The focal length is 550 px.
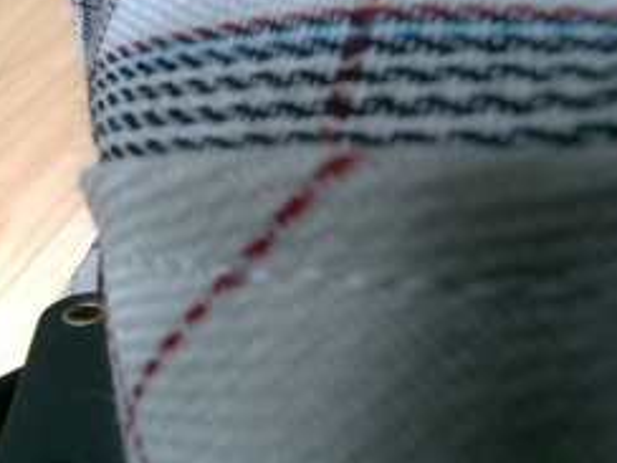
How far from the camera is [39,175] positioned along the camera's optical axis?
0.235m

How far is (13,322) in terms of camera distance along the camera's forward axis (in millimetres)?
217

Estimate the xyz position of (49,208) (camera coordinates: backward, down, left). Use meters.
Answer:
(-0.230, -0.010, 0.113)

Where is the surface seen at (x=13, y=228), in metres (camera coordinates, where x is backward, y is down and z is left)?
(-0.228, -0.001, 0.128)

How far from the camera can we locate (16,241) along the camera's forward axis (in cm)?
22.6

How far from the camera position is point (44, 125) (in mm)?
242

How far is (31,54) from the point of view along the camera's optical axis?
10.00 inches

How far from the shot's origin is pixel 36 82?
249mm

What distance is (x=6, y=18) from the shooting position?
0.261 meters

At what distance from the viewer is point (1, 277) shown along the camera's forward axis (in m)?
0.222

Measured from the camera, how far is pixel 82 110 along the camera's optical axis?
0.244m

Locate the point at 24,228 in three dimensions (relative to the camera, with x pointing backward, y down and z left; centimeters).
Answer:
(-22.8, -0.1, 12.3)
